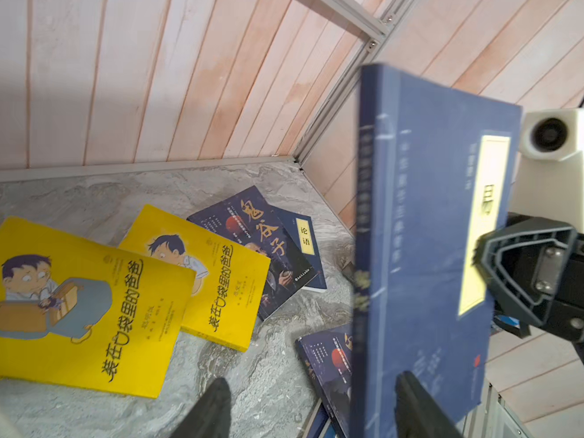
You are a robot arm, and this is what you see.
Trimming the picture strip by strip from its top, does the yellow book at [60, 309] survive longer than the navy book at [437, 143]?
Yes
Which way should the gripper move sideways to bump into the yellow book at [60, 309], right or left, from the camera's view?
Left
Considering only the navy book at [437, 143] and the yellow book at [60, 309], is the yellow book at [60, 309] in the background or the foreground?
The background
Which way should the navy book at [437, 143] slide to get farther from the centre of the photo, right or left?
Right
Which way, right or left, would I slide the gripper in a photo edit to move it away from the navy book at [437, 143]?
Left
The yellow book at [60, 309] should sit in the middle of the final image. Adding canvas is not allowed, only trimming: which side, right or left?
Right
